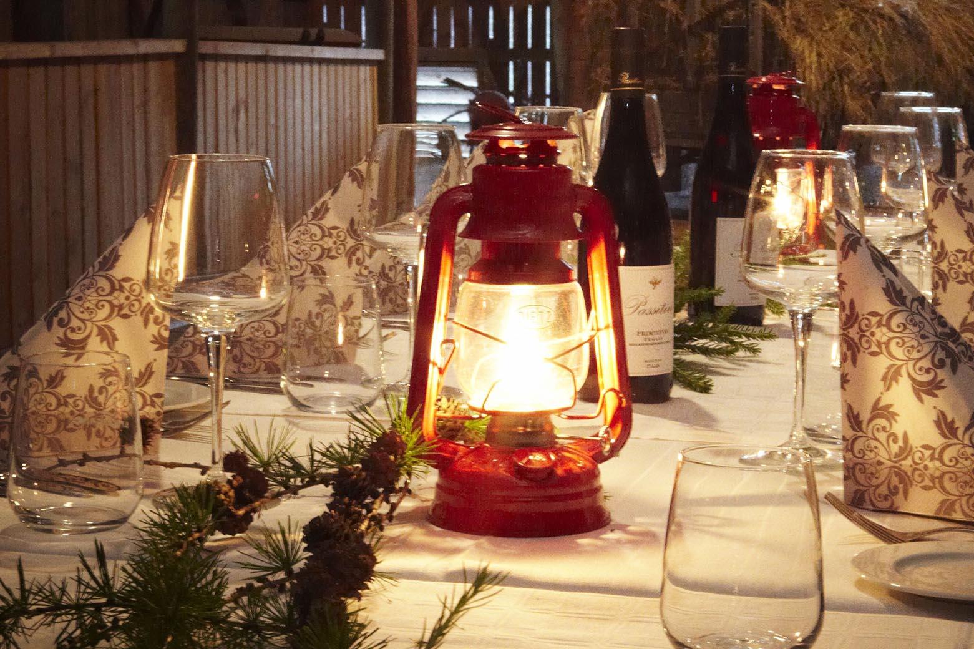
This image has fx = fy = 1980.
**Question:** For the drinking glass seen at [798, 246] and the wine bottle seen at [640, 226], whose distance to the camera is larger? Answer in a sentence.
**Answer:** When the drinking glass seen at [798, 246] and the wine bottle seen at [640, 226] are compared by camera distance, the farther is the wine bottle.

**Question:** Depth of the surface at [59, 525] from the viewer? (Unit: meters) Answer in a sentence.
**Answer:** Looking through the camera, the surface at [59, 525] is about 1.171m away.

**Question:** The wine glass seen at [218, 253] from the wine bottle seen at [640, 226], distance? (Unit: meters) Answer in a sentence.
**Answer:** The distance separating the wine glass seen at [218, 253] and the wine bottle seen at [640, 226] is roughly 0.437m.

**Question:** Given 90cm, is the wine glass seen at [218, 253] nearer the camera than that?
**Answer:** no

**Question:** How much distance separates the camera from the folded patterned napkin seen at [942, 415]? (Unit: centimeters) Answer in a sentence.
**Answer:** The camera sees the folded patterned napkin seen at [942, 415] at a depth of 125.6cm.

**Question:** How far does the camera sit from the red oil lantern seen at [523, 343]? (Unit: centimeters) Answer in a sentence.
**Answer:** The red oil lantern seen at [523, 343] lies at roughly 121.5cm from the camera.

